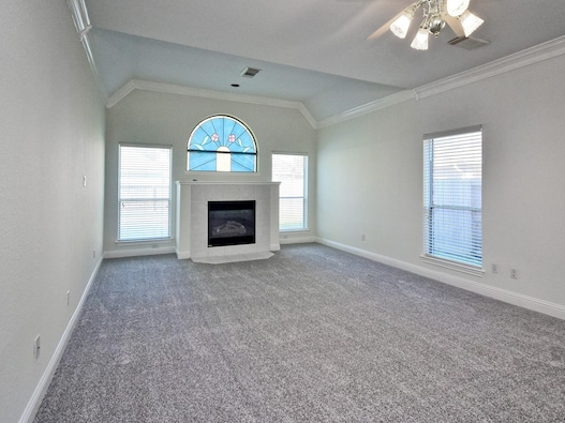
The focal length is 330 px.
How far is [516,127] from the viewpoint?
3484mm

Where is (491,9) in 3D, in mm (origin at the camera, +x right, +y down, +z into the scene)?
(1726, -1671, 2586)

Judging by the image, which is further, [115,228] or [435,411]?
[115,228]

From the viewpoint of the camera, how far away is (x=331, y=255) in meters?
6.10

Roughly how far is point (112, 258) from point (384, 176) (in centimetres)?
487

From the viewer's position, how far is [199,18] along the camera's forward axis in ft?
9.67

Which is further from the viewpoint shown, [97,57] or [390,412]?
[97,57]

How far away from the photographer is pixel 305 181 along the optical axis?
24.7 feet

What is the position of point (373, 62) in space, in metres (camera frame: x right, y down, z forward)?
(1.08, -1.76, 3.78)

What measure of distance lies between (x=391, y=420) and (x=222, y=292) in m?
2.60

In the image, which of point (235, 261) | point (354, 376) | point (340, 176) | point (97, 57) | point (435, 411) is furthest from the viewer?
point (340, 176)

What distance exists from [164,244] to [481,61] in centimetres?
572

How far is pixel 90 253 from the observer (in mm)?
4119

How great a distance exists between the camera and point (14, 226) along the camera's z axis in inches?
61.6

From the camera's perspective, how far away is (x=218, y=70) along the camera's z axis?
16.7ft

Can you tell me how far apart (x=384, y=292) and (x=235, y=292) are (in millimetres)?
1813

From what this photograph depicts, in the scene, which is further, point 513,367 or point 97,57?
point 97,57

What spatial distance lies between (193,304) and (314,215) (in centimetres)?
441

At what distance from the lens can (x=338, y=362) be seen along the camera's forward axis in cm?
237

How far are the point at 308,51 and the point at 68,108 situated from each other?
2341mm

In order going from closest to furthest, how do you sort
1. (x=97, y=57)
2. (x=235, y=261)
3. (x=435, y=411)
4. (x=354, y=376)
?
(x=435, y=411)
(x=354, y=376)
(x=97, y=57)
(x=235, y=261)

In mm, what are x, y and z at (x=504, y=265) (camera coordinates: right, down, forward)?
(2563, 617, 3630)

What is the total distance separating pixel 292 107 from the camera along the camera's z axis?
7.15 metres
